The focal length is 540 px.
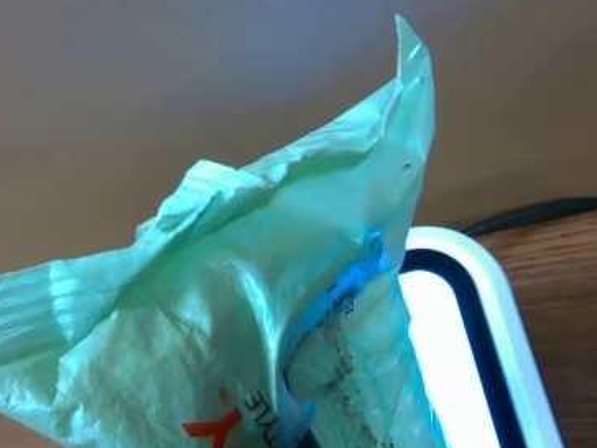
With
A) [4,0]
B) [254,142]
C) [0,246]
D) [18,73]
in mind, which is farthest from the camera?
[0,246]

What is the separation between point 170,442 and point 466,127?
0.518ft

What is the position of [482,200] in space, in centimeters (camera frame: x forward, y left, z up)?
(22.7, -7.4, 1.0)

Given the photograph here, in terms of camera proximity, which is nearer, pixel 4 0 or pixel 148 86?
pixel 4 0

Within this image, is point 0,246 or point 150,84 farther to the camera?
point 0,246

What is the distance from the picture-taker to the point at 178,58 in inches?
6.30

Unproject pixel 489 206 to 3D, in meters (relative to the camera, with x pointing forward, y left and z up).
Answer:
(0.232, -0.079, 0.007)

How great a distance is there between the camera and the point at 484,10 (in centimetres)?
14.8

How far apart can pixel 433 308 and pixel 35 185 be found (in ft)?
0.545

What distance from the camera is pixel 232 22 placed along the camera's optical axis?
150mm

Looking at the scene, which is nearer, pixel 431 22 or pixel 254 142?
pixel 431 22

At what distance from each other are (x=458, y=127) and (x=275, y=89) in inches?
2.55

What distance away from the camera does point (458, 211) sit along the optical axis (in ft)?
0.774

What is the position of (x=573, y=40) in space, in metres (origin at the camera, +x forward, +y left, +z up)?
(0.157, -0.076, 0.051)

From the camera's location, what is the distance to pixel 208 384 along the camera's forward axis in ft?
0.212

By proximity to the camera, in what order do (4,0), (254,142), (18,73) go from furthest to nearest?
1. (254,142)
2. (18,73)
3. (4,0)

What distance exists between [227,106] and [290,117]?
0.022m

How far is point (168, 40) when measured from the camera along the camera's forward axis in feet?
0.505

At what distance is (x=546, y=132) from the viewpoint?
19.1 centimetres

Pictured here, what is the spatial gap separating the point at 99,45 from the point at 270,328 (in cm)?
12.1

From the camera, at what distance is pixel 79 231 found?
0.819 feet

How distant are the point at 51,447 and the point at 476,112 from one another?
309mm

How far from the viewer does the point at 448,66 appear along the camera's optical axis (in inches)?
6.50
